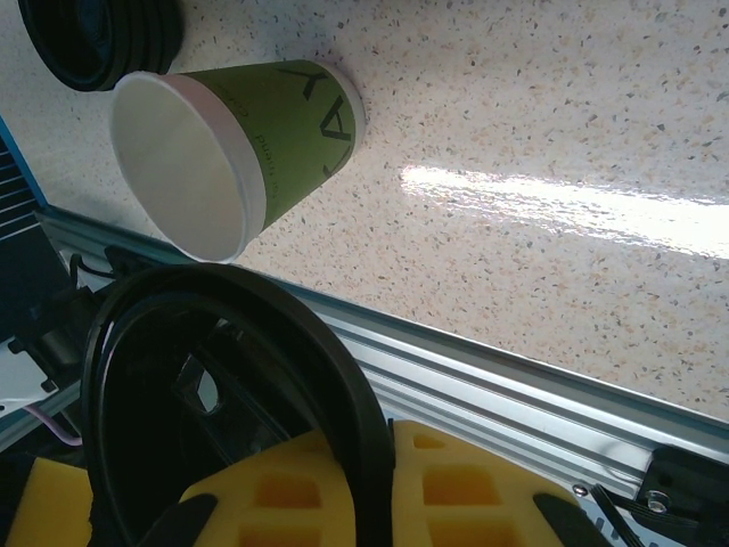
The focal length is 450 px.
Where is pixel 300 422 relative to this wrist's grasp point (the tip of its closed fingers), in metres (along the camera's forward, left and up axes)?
(0.006, 0.016, 0.003)

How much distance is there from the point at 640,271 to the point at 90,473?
23.1cm

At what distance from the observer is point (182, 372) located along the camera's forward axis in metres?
0.11

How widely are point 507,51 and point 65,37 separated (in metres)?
0.29

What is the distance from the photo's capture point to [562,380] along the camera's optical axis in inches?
10.76

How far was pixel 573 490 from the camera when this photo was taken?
1.027 ft

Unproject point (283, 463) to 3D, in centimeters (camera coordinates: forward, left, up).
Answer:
(7.2, 1.3, -3.0)

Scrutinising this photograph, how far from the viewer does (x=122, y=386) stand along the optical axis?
11.0 cm

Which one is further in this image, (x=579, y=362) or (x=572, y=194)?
(x=579, y=362)

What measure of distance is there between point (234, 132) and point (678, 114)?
0.570 ft

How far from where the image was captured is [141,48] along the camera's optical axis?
0.28 meters

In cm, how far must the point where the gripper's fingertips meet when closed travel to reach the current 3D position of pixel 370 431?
2.3

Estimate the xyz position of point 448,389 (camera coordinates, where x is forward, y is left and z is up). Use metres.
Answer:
(0.334, -0.061, -0.083)

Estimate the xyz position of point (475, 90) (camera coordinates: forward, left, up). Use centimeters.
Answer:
(21.2, -5.2, 9.0)

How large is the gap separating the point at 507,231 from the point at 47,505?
22.6 centimetres

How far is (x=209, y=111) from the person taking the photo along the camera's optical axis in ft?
0.56

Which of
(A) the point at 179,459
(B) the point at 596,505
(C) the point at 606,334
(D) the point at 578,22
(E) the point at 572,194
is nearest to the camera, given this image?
(A) the point at 179,459

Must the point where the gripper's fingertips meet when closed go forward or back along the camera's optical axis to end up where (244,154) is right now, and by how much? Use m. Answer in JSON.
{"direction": "forward", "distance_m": 0.083}

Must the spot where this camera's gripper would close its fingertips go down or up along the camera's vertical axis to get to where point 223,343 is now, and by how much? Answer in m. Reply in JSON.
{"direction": "up", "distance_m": 0.019}

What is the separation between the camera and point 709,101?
16.5cm

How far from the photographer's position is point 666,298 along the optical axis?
0.21 m

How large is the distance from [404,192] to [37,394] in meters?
0.40

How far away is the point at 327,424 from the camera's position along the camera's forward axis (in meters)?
0.07

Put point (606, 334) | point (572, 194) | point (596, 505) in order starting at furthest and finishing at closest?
point (596, 505) > point (606, 334) > point (572, 194)

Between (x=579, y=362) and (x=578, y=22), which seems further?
(x=579, y=362)

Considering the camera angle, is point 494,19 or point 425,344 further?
point 425,344

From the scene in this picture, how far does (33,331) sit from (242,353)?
0.42m
